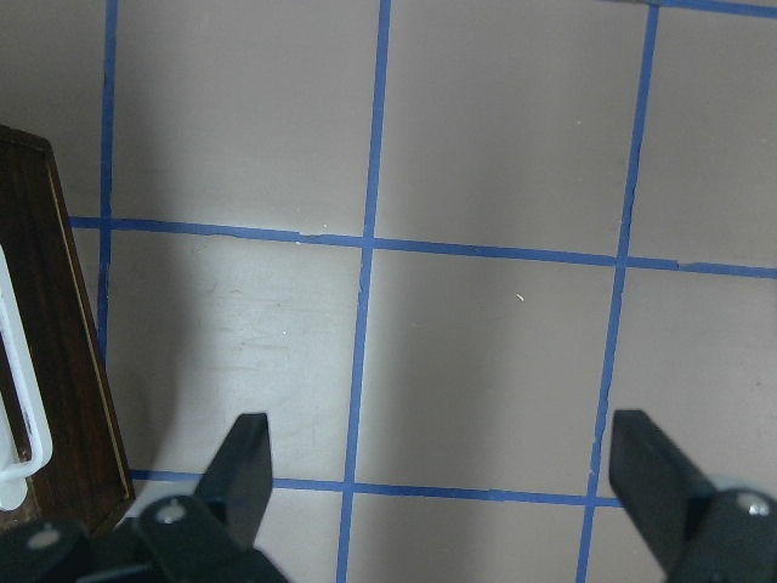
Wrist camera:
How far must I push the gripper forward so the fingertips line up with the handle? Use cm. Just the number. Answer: 16.0
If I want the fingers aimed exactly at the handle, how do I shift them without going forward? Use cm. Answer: left by 24.9, down by 11.0
